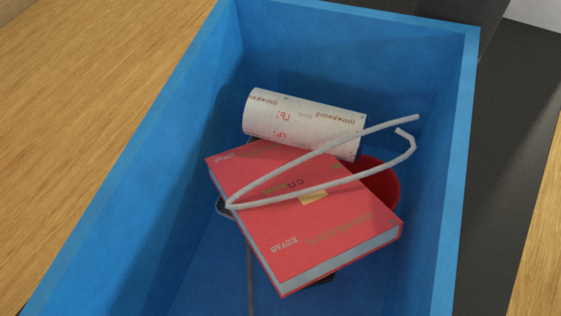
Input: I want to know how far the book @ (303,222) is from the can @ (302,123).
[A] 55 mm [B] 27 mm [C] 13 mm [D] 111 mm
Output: [D]
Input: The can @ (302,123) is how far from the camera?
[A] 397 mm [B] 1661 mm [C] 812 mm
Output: [A]
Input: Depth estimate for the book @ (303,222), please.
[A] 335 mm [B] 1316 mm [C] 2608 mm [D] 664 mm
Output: [A]
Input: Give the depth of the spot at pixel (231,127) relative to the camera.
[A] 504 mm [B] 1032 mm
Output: [A]
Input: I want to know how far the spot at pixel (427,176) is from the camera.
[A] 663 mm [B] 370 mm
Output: [B]
